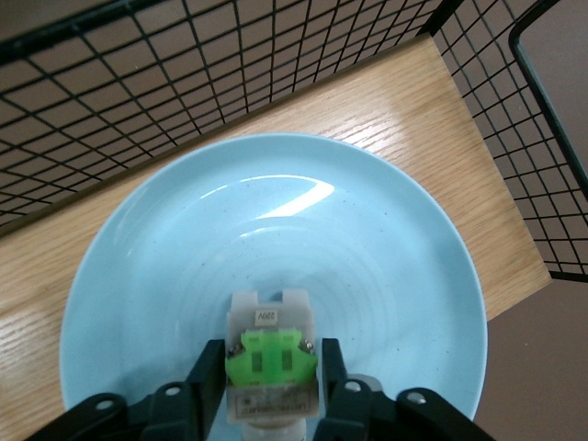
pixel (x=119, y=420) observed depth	4.2 in
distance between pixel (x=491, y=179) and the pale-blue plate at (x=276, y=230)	4.7 in
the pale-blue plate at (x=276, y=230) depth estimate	6.8 in
